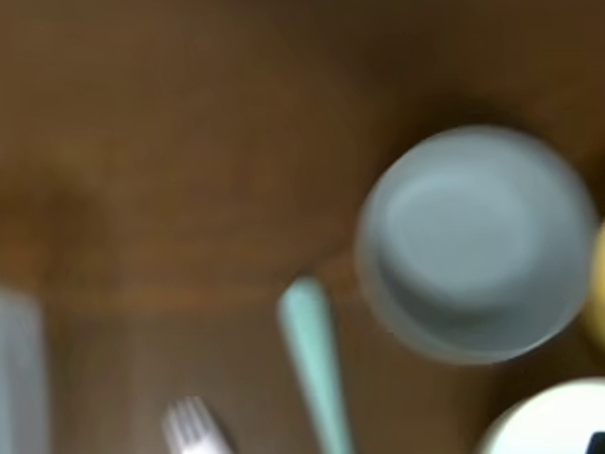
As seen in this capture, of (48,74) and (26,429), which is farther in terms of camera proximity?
(48,74)

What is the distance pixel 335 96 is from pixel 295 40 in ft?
0.14

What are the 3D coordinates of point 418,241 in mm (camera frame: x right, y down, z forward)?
(67, 9, 382)

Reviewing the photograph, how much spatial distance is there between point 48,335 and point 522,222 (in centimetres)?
28.2

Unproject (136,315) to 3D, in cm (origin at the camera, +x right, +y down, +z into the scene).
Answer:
(-9.7, 5.2, 37.0)

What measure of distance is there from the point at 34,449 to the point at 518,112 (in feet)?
1.14

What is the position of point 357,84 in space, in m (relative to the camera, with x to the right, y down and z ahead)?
(0.033, -0.086, 0.398)

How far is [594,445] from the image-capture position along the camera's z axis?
0.10 m

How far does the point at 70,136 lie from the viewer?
0.38m

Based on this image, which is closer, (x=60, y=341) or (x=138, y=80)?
(x=60, y=341)

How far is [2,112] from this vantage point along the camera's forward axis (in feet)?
1.25

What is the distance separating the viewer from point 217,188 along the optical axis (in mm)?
383

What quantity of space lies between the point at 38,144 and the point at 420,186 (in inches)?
9.03

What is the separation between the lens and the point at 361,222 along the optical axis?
15.18 inches

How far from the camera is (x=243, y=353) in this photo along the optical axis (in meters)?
0.37

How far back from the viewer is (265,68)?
0.40 metres

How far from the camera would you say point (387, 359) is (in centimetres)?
37.4

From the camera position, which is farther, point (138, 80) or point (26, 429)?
point (138, 80)

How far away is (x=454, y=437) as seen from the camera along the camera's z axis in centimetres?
37.0

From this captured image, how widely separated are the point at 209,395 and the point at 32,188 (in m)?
0.16

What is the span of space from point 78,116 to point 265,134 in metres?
0.11
